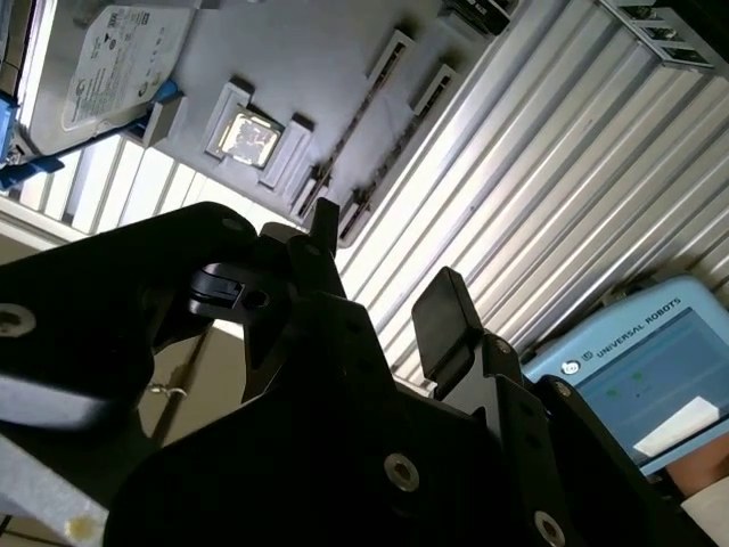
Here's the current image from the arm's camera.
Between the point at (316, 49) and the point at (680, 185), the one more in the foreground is the point at (316, 49).
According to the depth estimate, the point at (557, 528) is 7 centimetres from the camera.
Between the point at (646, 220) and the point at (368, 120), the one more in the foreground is the point at (368, 120).
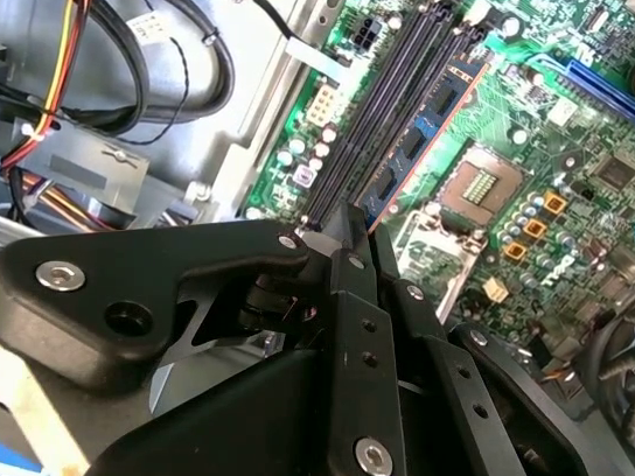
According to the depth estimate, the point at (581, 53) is 23 centimetres from the camera.
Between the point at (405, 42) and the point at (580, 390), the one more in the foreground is the point at (405, 42).
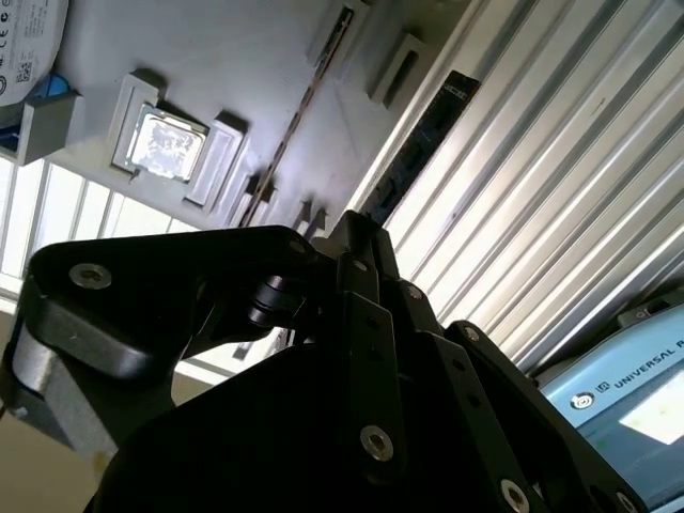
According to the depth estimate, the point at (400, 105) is 23 centimetres from the camera.
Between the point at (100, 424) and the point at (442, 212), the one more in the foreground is the point at (100, 424).
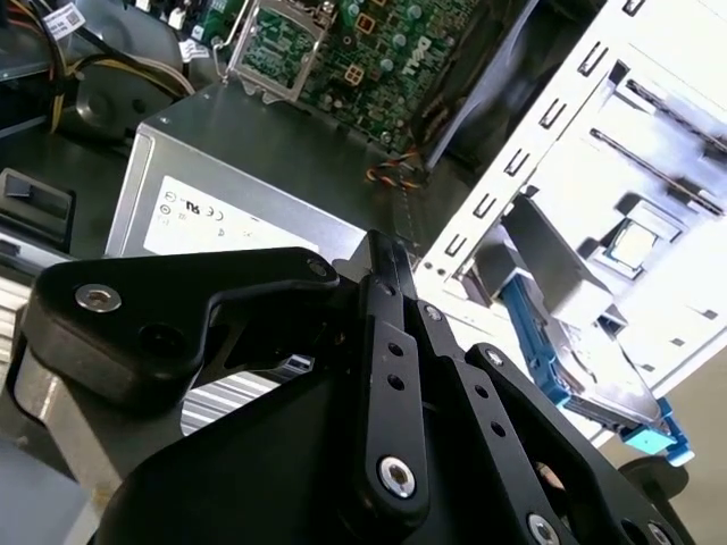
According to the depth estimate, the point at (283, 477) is 6 centimetres from the camera.
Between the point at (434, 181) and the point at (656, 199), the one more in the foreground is the point at (434, 181).
